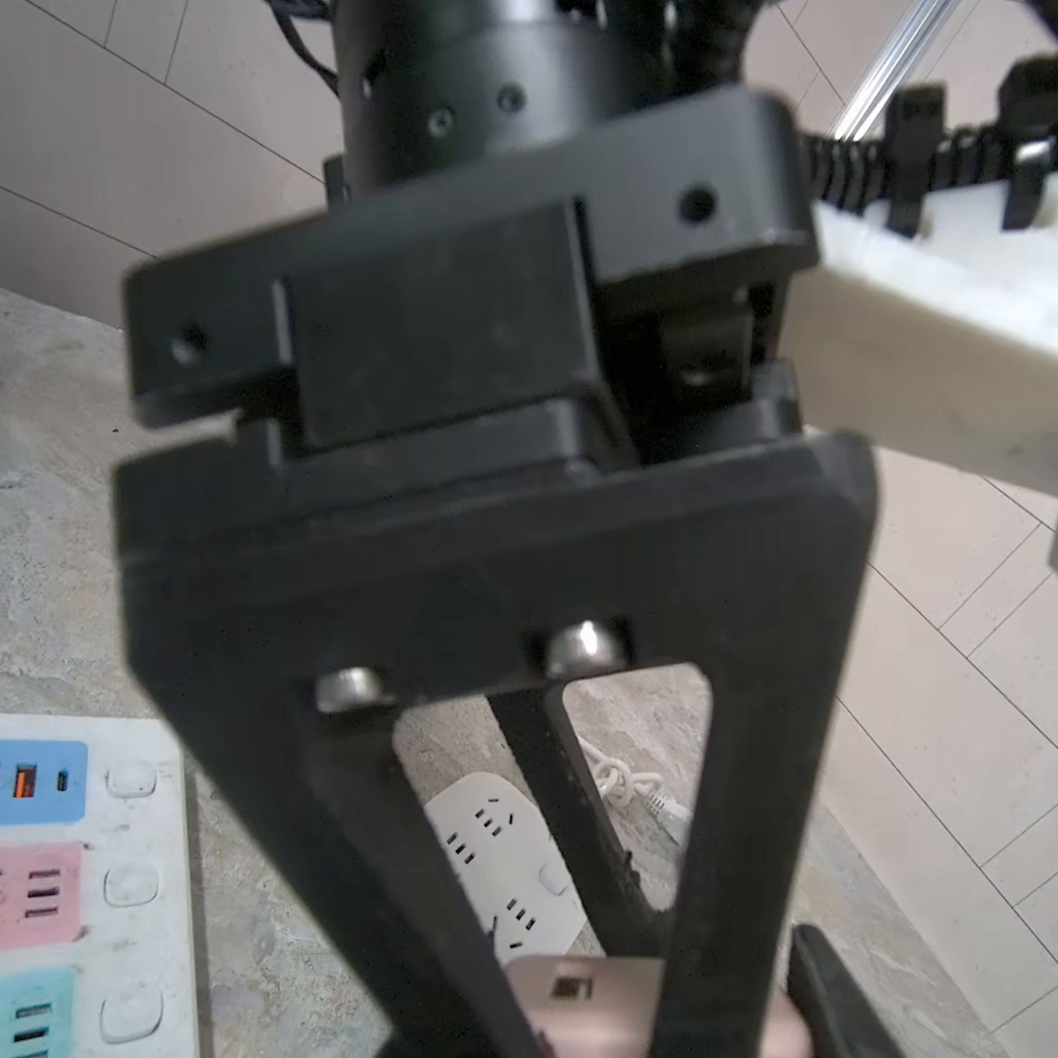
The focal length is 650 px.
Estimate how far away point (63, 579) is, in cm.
34.2
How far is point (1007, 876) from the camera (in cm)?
59.4
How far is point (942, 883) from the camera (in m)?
0.629
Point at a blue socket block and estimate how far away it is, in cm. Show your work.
Location: (23, 778)
Edge pixels: (20, 823), (21, 740)
Size in pixels = √((21 - 20)² + (823 - 740)²) = 83 px
Real size ≈ 3.0 cm
Depth = focal length × real size / size in pixels = 650 × 3.0 / 83 = 23.5 cm
